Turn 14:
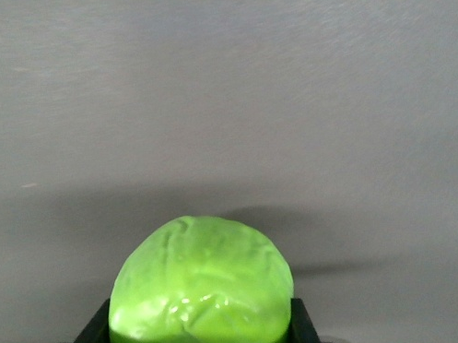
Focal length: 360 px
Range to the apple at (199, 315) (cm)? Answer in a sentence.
The apple at (199, 315) is at a depth of 11.2cm.
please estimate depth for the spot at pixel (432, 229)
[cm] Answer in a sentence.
From the viewpoint of this photo, the spot at pixel (432, 229) is 19.0cm away.
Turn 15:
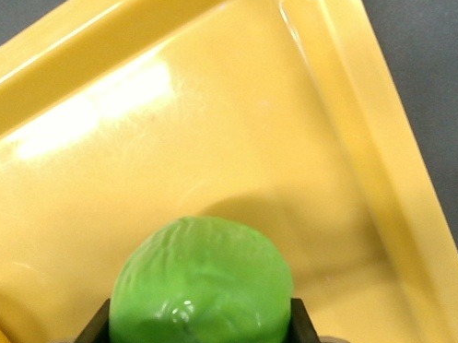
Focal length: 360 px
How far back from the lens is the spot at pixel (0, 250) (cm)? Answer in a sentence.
From the viewpoint of this photo, the spot at pixel (0, 250) is 20.3cm away.
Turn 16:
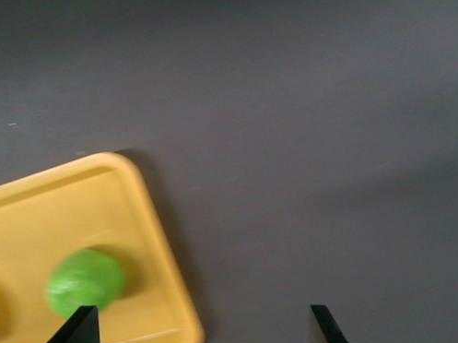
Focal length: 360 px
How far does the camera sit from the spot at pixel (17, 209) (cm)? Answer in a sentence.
The distance from the camera to the spot at pixel (17, 209) comes out to 40.3cm.
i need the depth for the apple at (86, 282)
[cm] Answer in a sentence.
From the viewpoint of this photo, the apple at (86, 282) is 34.8cm away.
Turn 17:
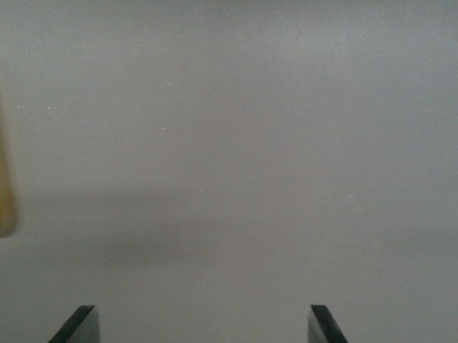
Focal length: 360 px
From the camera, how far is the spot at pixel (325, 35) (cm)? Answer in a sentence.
The distance from the camera to the spot at pixel (325, 35) is 48.5cm.
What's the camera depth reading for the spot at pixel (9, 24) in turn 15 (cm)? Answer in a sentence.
Seen from the camera, the spot at pixel (9, 24) in turn 15 lies at a depth of 17.8cm.
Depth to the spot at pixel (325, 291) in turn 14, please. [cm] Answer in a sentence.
The camera is separated from the spot at pixel (325, 291) in turn 14 by 19.8cm.
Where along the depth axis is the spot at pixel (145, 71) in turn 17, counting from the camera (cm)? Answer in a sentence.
The spot at pixel (145, 71) in turn 17 has a depth from the camera of 49.2cm.
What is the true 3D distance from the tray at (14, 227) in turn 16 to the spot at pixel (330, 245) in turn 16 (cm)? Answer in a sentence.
distance from the tray at (14, 227) in turn 16 to the spot at pixel (330, 245) in turn 16 is roughly 36.8cm
